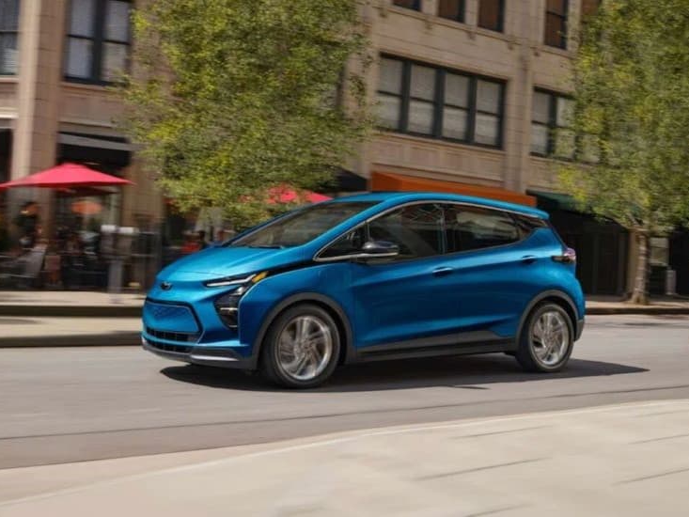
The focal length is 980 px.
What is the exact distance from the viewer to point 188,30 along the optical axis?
59.0 feet

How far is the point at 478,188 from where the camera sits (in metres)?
27.9

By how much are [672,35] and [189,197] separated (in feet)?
46.5

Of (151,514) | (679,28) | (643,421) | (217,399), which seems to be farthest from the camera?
(679,28)

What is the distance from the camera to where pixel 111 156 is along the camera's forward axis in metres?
22.3

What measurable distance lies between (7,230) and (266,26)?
7.83 m

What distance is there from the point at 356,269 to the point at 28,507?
14.9 feet

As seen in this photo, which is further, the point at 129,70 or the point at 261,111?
the point at 129,70

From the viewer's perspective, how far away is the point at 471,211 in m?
9.23

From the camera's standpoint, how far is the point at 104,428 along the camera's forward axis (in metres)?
6.43

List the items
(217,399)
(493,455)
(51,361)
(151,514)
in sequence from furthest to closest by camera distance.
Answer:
(51,361) > (217,399) > (493,455) > (151,514)

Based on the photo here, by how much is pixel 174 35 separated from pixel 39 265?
5481 millimetres

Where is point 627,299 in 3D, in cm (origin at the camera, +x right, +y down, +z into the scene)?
(887, 128, 3037)

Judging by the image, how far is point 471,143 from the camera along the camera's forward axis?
29828mm

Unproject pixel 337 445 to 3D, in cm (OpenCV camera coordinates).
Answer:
(-3, 98, 512)

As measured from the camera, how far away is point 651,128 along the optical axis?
25301 mm

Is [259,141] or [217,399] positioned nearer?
[217,399]

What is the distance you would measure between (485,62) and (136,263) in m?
13.8

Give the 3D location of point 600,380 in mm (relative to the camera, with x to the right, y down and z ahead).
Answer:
(2560, 1219, 9711)

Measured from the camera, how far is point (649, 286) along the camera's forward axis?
1337 inches

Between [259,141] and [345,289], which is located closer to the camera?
[345,289]

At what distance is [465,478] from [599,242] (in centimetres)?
2979

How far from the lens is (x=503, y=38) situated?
99.7ft
